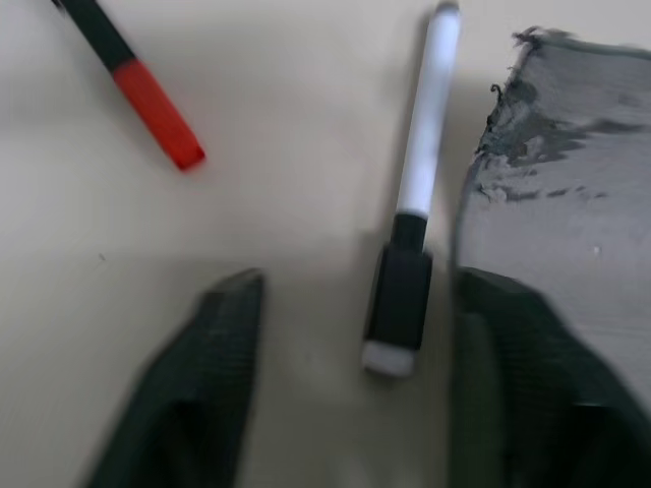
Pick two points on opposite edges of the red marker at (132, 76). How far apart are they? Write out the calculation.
True size ≈ 1.1 cm
Opposite edges: (118, 88), (145, 67)
Size in pixels = √((145 − 118)² + (88 − 67)²) = 34 px
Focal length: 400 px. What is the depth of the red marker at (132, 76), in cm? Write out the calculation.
Depth = focal length × true size ÷ size in pixels = 400 × 1.1 ÷ 34 = 12.9 cm
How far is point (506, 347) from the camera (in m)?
0.077
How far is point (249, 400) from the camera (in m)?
0.091
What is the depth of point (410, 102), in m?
0.129
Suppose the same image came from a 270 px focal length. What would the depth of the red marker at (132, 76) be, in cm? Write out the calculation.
Depth = focal length × true size ÷ size in pixels = 270 × 1.1 ÷ 34 = 8.7 cm
